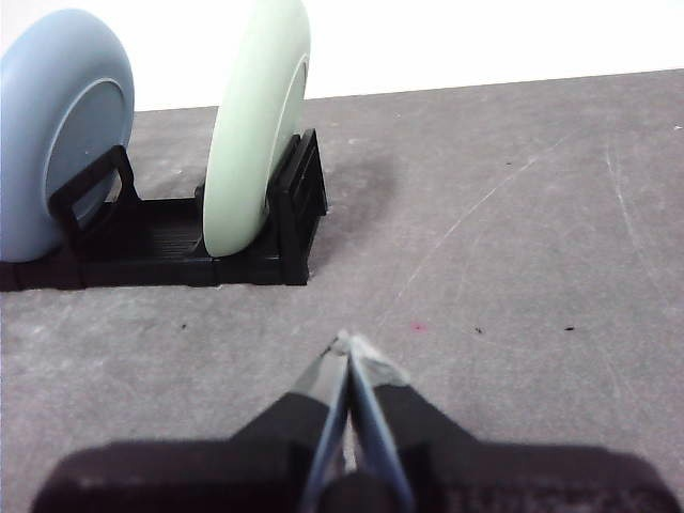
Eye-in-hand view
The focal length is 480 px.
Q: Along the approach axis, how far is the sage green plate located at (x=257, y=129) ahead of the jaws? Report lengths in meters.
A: The fingertips would draw even with the sage green plate located at (x=257, y=129) after a forward move of 0.163 meters.
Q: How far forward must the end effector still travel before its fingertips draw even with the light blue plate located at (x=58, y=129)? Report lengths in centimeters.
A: Along the tool axis, the light blue plate located at (x=58, y=129) sits beyond the tool tip by 21.1 centimeters.
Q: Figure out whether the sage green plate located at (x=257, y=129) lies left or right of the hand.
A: To center on the sage green plate located at (x=257, y=129), the arm must translate left.
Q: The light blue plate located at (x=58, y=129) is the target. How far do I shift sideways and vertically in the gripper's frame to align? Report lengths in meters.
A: The alignment correction needed for the light blue plate located at (x=58, y=129) in the gripper's own frame is 0.191 meters to the left and 0.034 meters up.
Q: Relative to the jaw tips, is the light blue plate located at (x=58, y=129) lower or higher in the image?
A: In the image, the light blue plate located at (x=58, y=129) appears higher than the jaw tips.
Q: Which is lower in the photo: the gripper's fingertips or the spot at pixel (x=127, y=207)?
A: The gripper's fingertips are lower in the photo.
